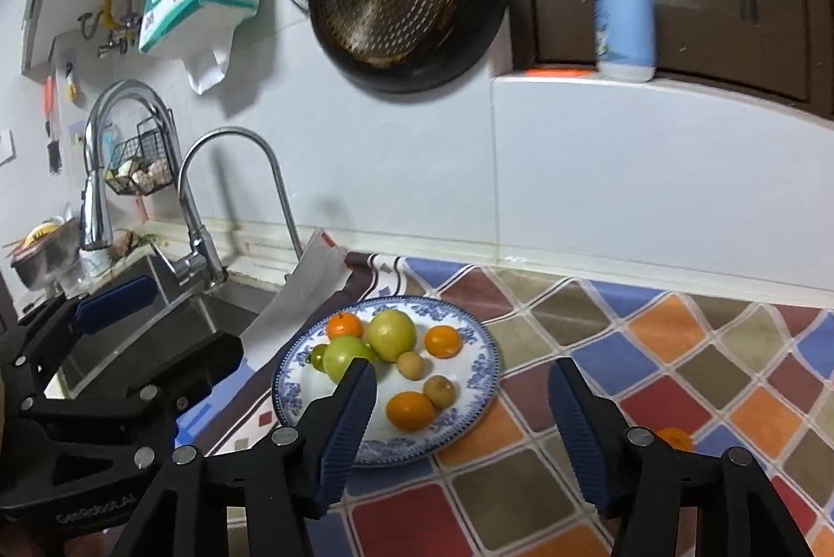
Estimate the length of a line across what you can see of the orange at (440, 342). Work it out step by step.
True size ≈ 3.5 cm
Edge pixels: (428, 351), (458, 331)
Size in the image = √((458 − 428)² + (351 − 331)²) = 36 px
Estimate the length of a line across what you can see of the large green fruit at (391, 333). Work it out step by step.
True size ≈ 4.5 cm
Edge pixels: (377, 314), (405, 352)
Size in the image = √((405 − 377)² + (352 − 314)²) = 47 px
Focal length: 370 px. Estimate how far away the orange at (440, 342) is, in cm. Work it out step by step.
Depth = focal length × true size / size in the image = 370 × 3.5 / 36 = 36.0 cm
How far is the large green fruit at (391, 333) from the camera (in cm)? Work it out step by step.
Depth = focal length × true size / size in the image = 370 × 4.5 / 47 = 35.4 cm
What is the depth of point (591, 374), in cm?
31.7
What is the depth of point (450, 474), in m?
0.242
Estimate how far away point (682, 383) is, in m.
0.289
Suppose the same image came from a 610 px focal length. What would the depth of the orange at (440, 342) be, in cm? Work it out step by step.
Depth = focal length × true size / size in the image = 610 × 3.5 / 36 = 59.3 cm
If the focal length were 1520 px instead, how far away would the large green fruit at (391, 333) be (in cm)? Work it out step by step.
Depth = focal length × true size / size in the image = 1520 × 4.5 / 47 = 145.5 cm
